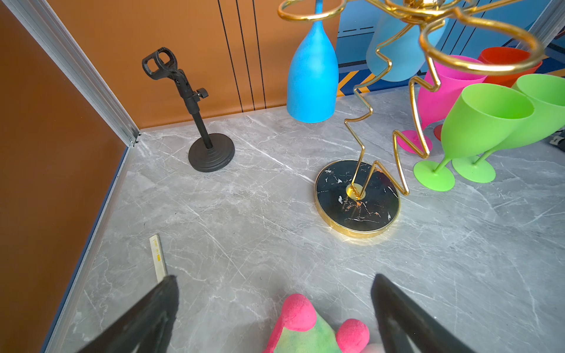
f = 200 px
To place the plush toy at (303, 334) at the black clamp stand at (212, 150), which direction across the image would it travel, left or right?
left

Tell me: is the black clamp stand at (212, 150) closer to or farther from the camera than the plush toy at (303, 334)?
farther

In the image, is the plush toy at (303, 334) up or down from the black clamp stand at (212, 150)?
down

